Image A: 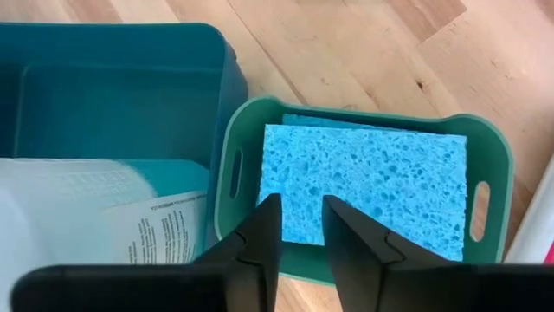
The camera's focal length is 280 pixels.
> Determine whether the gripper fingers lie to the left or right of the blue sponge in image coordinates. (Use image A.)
left
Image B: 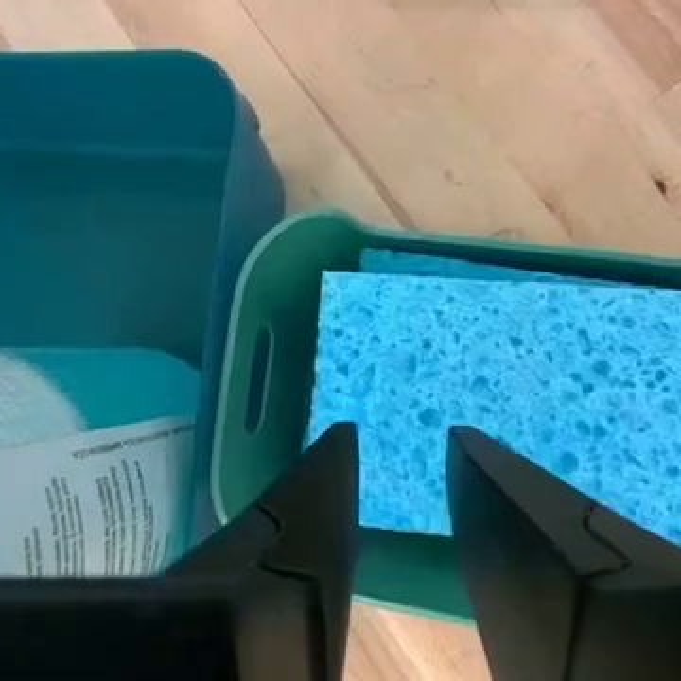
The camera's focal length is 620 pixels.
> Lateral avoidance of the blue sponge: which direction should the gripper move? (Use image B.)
left
